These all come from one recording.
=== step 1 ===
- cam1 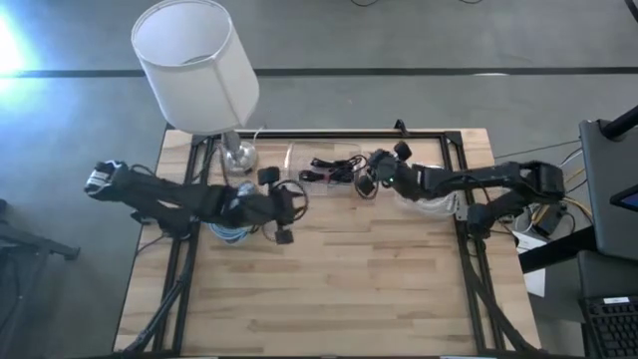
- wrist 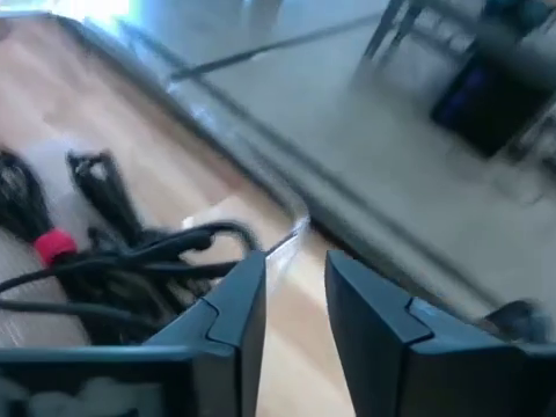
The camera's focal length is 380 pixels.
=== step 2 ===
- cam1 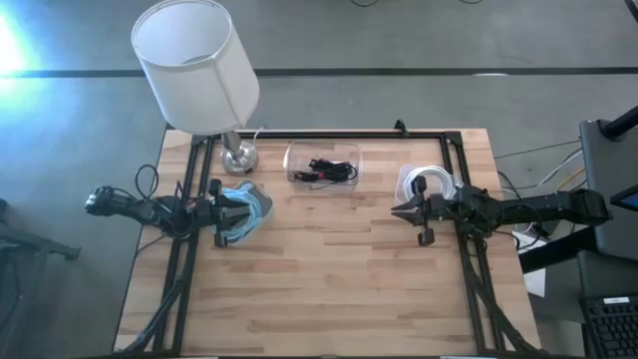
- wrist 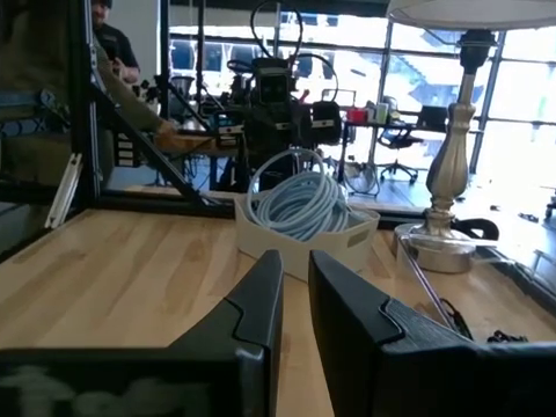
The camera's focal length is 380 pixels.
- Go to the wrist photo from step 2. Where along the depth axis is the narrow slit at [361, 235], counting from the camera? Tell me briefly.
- Approximately 0.52 metres.
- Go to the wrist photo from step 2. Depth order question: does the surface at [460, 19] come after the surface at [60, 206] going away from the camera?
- nope
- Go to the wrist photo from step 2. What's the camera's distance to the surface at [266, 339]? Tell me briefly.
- 0.06 metres from the camera.
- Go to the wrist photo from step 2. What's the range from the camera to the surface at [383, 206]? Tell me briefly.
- Estimated at 0.84 metres.
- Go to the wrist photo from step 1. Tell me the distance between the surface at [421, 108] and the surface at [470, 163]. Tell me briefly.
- 0.52 metres or so.
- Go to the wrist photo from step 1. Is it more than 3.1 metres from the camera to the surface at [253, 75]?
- nope
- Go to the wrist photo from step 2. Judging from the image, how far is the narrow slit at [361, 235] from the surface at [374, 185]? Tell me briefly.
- Roughly 3.48 metres.
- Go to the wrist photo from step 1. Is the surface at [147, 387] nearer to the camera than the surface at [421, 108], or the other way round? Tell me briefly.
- The surface at [147, 387] is nearer the lens.
